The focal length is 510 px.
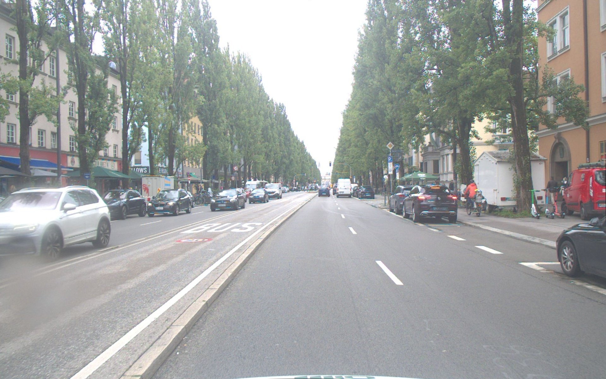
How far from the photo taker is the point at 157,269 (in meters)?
8.93

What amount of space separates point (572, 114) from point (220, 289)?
66.4 feet

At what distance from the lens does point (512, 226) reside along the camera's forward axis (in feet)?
60.8

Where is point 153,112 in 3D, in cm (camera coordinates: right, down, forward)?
(-1365, -626, 4512)

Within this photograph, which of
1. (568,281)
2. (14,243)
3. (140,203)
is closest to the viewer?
(568,281)

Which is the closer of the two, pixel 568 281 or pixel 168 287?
pixel 168 287

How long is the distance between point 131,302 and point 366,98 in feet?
193

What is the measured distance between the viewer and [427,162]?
233ft

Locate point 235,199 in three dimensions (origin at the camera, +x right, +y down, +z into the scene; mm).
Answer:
(-5006, 860, 35197)

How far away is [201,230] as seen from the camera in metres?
17.2

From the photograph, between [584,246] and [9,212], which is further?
[9,212]

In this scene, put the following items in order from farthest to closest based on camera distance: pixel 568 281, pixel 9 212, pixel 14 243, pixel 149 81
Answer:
pixel 149 81 → pixel 9 212 → pixel 14 243 → pixel 568 281

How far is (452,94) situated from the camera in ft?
87.8

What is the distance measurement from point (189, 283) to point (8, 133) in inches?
1401

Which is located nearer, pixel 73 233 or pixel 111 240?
pixel 73 233

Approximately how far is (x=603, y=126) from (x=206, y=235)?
78.5 ft

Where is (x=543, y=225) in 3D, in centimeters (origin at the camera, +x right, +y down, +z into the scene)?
(848, 134, 1838)

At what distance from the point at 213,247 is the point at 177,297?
552 cm

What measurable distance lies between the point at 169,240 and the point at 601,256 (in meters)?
10.5

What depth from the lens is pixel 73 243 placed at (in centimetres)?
1212

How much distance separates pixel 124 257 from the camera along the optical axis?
10.6m

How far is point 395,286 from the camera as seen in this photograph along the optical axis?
8.06 m

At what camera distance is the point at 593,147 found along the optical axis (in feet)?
96.6
